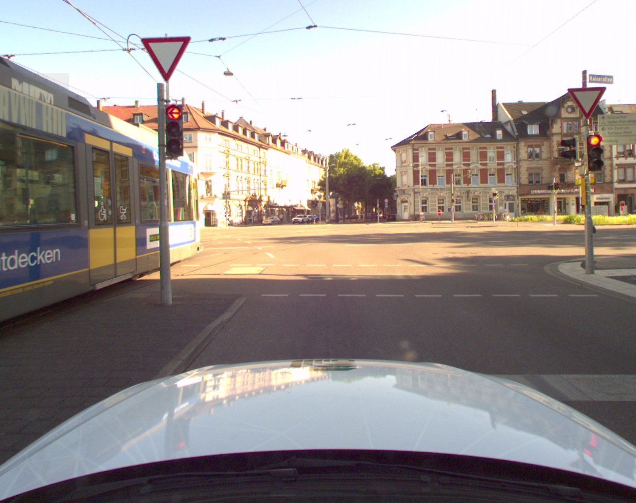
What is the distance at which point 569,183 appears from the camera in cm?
5499

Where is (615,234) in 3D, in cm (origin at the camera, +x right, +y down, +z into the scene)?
(1522, -92, 2019)

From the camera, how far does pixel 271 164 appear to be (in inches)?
3026

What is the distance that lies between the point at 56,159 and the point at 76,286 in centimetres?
183

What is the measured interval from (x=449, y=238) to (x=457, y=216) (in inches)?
1587

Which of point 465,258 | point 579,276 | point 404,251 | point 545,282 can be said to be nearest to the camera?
point 545,282

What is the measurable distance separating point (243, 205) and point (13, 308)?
6348 centimetres

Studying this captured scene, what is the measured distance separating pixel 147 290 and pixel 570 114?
213ft

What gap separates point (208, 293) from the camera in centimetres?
722

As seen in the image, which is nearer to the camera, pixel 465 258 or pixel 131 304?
pixel 131 304

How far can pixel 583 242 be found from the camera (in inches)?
652

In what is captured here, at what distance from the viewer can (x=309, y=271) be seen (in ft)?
32.1

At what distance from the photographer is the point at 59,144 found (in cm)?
530

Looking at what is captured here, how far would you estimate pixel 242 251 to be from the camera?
1468 cm

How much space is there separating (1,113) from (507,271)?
10.0m

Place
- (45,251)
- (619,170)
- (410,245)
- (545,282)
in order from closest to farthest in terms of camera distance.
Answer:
(45,251) < (545,282) < (410,245) < (619,170)

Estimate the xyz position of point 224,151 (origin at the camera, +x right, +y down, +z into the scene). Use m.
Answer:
(-14.53, -15.43, 60.04)

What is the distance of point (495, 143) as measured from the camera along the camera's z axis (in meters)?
55.9

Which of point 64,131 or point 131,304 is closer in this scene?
point 64,131

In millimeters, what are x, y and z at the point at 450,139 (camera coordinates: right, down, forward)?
(19426, -16147, 56191)

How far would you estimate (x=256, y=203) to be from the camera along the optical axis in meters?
71.5

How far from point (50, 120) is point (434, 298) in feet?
21.1

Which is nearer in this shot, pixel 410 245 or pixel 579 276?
pixel 579 276
